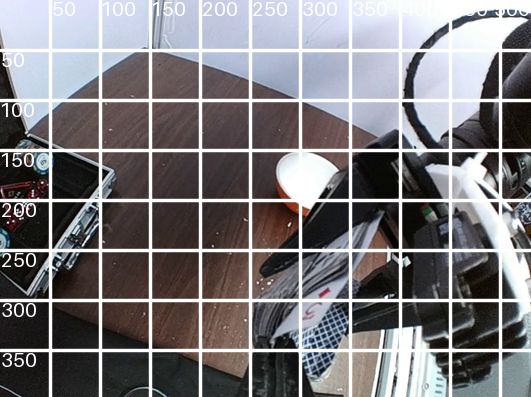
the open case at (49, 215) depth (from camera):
0.30 metres
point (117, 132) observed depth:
0.43 metres
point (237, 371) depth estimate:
0.28 metres
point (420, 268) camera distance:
0.07 metres
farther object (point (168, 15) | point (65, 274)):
point (168, 15)
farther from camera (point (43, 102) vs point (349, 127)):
point (349, 127)
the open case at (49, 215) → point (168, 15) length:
0.62 metres
